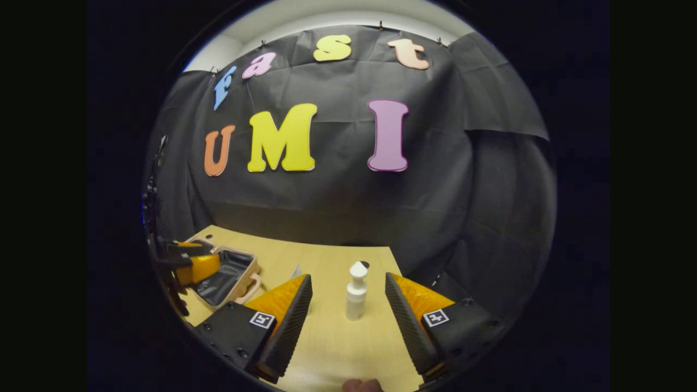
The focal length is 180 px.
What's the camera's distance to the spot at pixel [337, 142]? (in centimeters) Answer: 70.0 cm
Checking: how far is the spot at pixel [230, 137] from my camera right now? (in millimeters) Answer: 733 mm
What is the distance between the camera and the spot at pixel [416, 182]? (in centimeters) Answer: 75.3 cm
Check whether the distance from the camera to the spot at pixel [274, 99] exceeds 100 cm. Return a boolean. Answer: False
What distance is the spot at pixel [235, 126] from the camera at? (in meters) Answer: 0.709 m
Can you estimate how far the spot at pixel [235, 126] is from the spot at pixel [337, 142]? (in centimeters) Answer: 57.9 cm
